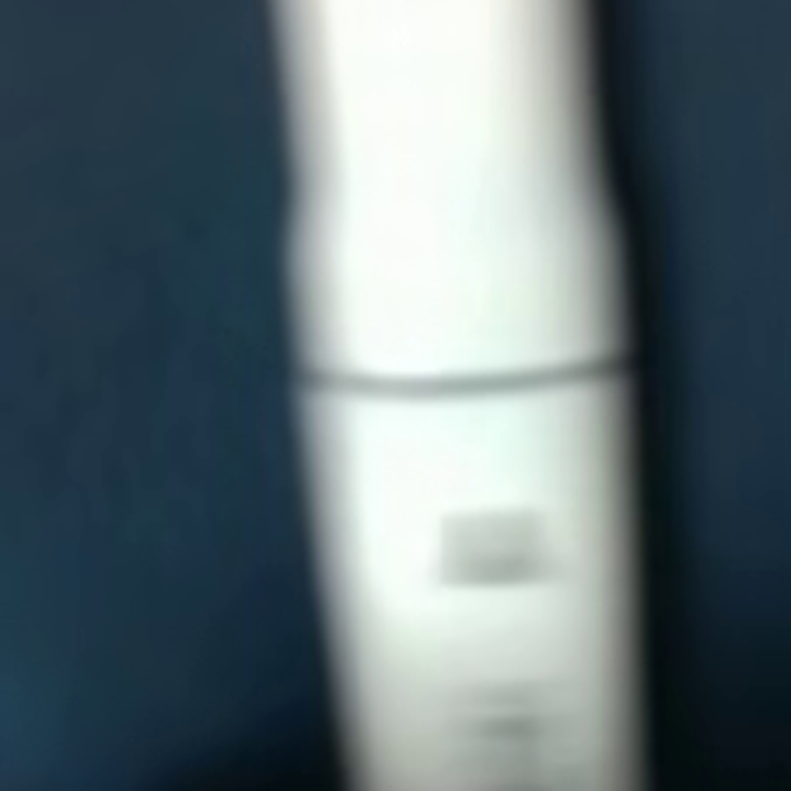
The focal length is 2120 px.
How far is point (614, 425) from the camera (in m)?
0.116
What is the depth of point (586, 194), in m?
0.113
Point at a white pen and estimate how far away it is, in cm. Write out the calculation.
Pixel: (460, 302)
Opposite edges: (312, 500), (629, 474)
Size in pixels = √((629 − 312)² + (500 − 474)²) = 318 px
Physical size ≈ 1.8 cm
Distance from the camera = focal length × physical size / size in pixels = 2120 × 1.8 / 318 = 12.0 cm
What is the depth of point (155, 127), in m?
0.122
